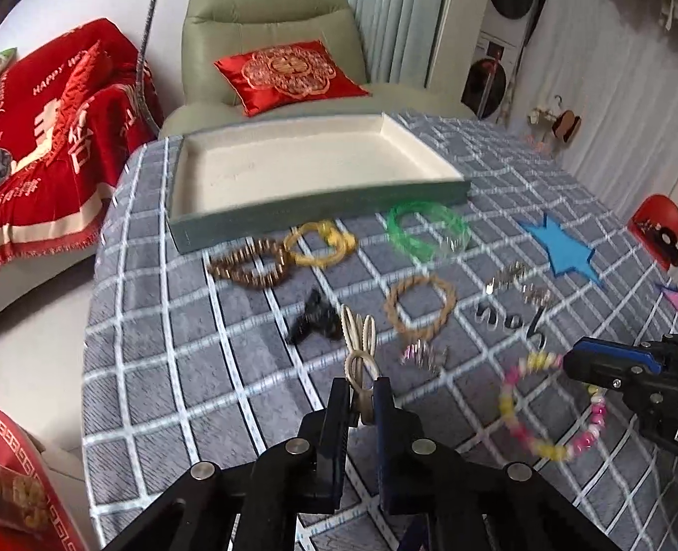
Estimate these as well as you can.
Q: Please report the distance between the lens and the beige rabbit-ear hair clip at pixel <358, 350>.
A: 14.0 cm.
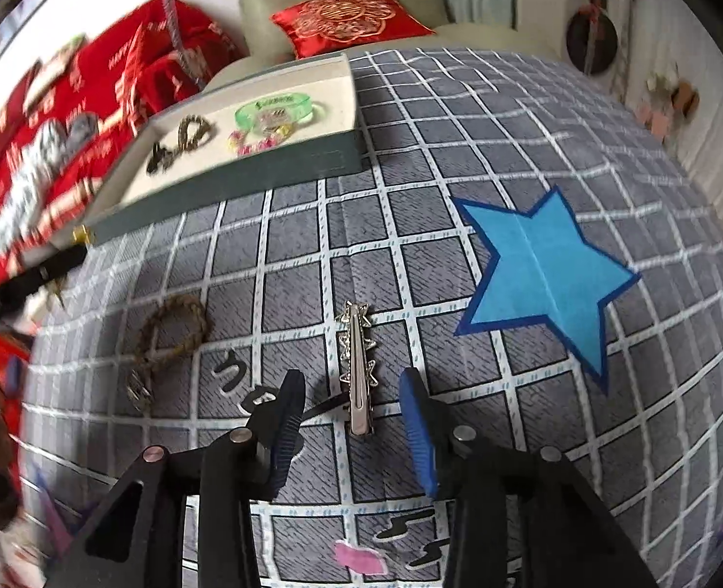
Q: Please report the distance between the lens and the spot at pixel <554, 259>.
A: 14.6 cm.
